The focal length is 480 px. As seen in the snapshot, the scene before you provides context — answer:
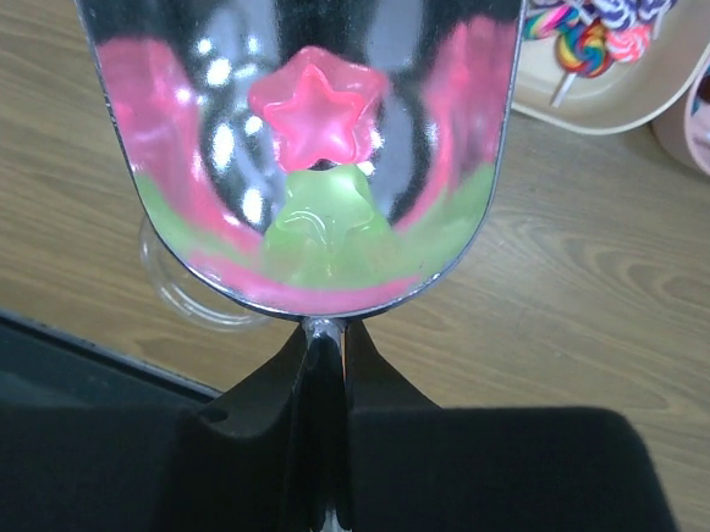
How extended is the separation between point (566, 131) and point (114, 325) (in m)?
0.31

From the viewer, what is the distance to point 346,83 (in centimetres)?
8.3

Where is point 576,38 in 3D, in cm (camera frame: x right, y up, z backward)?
(10.3, 10.6, -22.0)

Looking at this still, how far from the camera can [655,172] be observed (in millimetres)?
252

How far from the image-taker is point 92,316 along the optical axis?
33.0cm

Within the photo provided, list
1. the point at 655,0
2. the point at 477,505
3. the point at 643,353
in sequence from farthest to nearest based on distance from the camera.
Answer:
1. the point at 643,353
2. the point at 655,0
3. the point at 477,505

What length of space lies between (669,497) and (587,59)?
1.003 feet

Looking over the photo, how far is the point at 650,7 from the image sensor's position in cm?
20.7

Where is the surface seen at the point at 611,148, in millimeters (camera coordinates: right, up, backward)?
(135, 62, -250)

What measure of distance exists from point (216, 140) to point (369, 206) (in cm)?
3.1

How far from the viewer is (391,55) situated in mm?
81

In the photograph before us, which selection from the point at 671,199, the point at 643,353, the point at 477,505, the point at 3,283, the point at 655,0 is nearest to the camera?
the point at 477,505

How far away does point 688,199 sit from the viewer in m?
0.26

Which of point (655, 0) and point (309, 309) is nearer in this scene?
point (309, 309)

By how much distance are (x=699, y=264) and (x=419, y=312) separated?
16.1 cm

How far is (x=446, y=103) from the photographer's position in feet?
0.28

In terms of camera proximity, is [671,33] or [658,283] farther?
[658,283]

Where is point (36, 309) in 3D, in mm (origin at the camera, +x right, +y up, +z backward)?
(-224, -30, -333)

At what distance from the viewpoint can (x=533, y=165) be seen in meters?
0.26

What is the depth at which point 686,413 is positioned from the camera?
0.31 m

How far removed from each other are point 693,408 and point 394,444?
35.8 centimetres

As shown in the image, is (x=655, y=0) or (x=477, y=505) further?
(x=655, y=0)

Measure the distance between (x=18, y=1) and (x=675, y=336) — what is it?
419 mm
